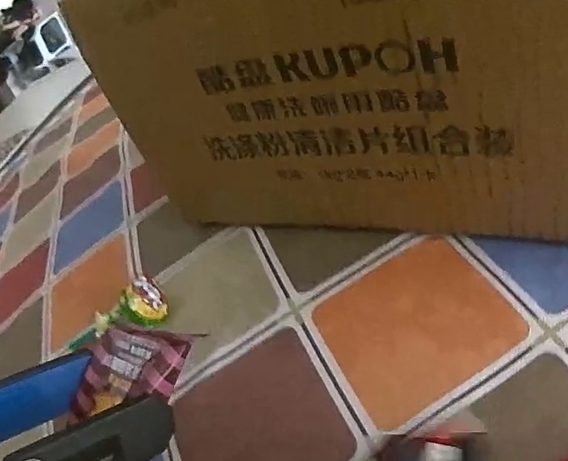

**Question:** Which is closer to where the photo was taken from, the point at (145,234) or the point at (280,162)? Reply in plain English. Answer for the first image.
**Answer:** Pretty sure it's the point at (280,162).

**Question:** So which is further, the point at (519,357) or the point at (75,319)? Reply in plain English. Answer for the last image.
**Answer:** The point at (75,319) is deeper.

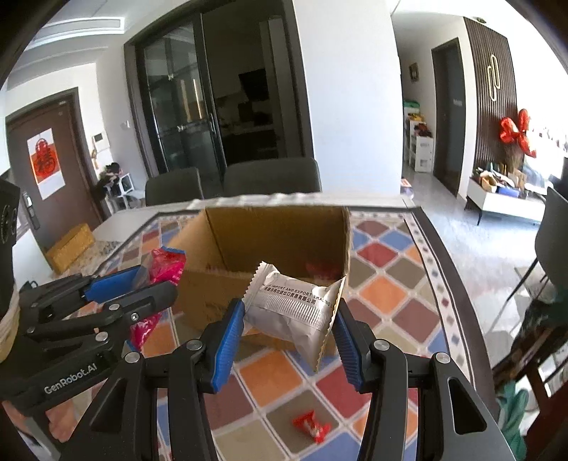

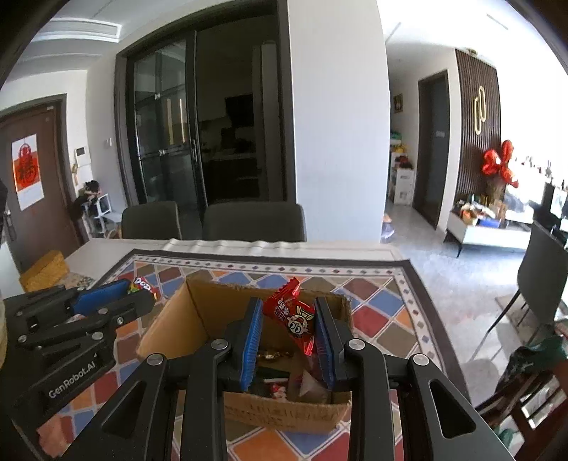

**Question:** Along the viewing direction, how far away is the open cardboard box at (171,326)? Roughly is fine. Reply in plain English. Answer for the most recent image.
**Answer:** About 10 inches from the camera.

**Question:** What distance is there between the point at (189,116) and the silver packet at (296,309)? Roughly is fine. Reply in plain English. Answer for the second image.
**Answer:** Roughly 75 inches.

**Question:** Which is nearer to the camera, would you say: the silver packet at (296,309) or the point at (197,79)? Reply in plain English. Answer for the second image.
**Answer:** I'd say the silver packet at (296,309).

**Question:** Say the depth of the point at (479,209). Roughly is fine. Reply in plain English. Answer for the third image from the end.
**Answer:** It's 7 inches away.

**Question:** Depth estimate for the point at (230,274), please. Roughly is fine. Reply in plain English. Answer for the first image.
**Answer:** 10 inches or so.

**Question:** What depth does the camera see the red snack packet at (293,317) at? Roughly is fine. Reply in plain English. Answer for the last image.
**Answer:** Roughly 4 inches from the viewpoint.

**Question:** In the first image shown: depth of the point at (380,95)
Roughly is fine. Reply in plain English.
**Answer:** Maybe 6 inches.

